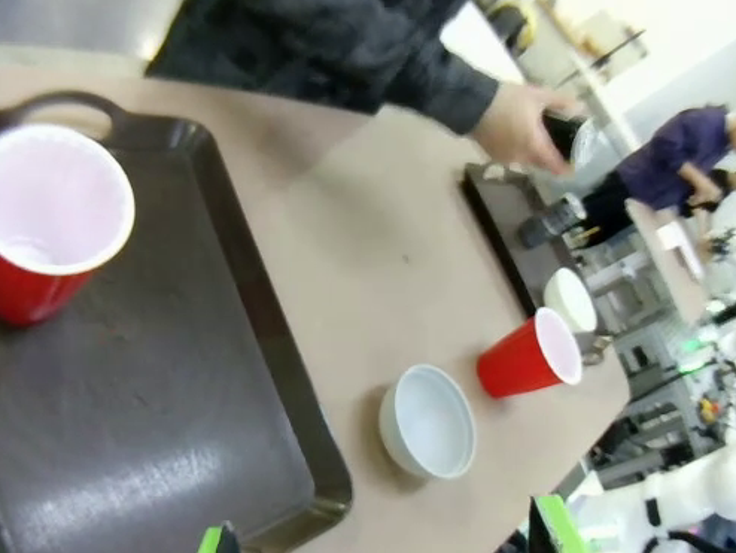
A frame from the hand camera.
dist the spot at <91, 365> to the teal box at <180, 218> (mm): Not in the image
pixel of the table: <361, 248>
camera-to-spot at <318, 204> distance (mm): 641
